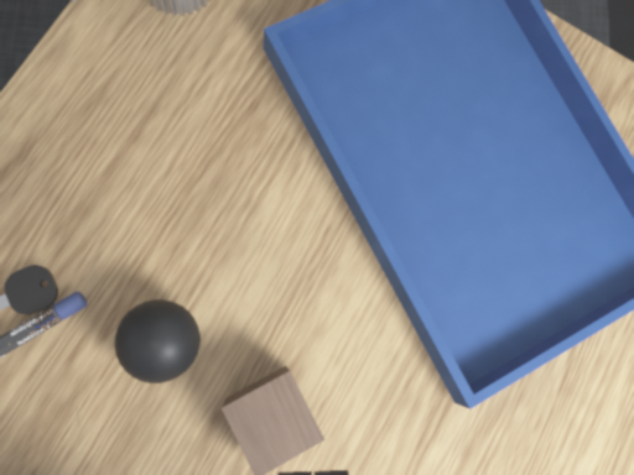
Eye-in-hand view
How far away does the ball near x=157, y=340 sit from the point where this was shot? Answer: roughly 0.243 m
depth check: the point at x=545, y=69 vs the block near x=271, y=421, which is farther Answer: the point at x=545, y=69
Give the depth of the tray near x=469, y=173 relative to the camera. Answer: roughly 0.312 m
